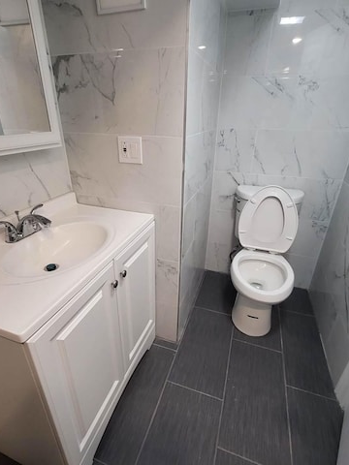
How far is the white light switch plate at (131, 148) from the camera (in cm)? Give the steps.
Opposite edges: (129, 136), (129, 163)
Real size ≈ 12.9 cm
Size in pixels = 163 − 136 = 27 px
Focal length ≈ 250 px
Distance = focal length × real size / size in pixels = 250 × 12.9 / 27 = 119.4 cm
